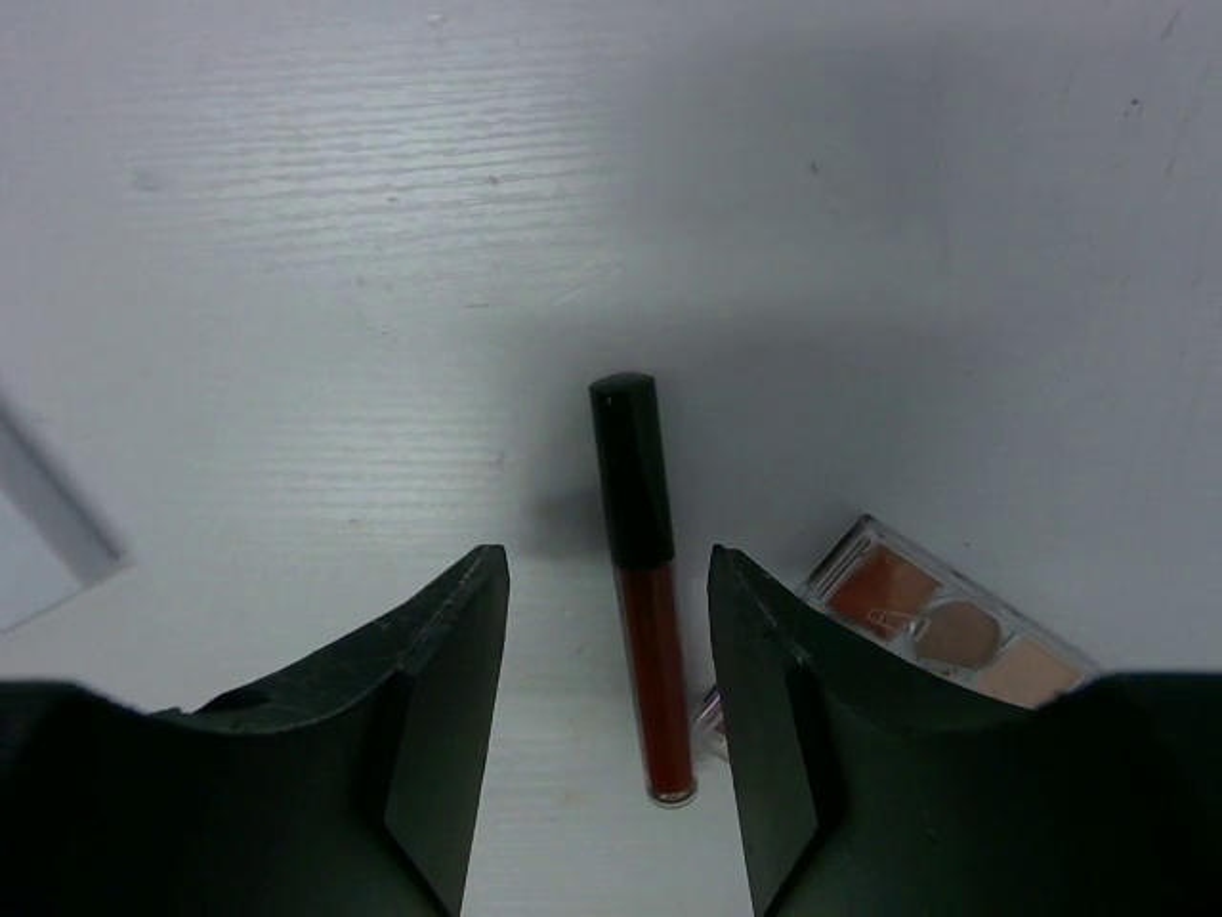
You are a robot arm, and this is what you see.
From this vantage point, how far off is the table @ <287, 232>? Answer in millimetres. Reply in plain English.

The z-distance from the camera to the table @ <287, 232> is 146 mm.

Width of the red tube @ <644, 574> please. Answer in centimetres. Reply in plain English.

The real width of the red tube @ <644, 574> is roughly 1.3 cm.

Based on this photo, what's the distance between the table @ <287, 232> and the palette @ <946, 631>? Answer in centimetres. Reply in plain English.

A straight line from the table @ <287, 232> to the palette @ <946, 631> would be 16.1 cm long.

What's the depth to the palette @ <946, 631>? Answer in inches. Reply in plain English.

Relative to the camera, the palette @ <946, 631> sits at a depth of 6.5 in.

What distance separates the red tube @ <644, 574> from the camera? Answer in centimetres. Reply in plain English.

The red tube @ <644, 574> has a depth from the camera of 16.3 cm.

